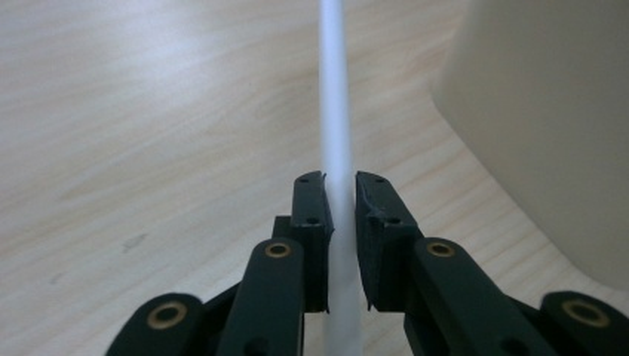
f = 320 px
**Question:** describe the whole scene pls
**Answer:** Two black gripper fingers with brass-coloured ringed holes reach in from the bottom, on either side of a slim white rod that runs up out of frame. Below is a pale wood-grain surface with a soft glare at the upper left. A smooth beige object with a curved edge is partly visible on the right.

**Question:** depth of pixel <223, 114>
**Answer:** Approximately 17.3 cm

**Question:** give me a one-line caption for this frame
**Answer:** A black two-jaw gripper lined up around a thin white rod over a light wood-grain surface.

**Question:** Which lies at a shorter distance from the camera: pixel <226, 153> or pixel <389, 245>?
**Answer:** Pixel <389, 245>

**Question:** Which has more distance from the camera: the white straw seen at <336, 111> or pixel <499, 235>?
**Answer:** Pixel <499, 235>

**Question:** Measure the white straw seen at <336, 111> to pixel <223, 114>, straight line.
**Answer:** Approximately 7.8 cm

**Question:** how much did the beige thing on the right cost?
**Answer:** Can't tell from the photo.

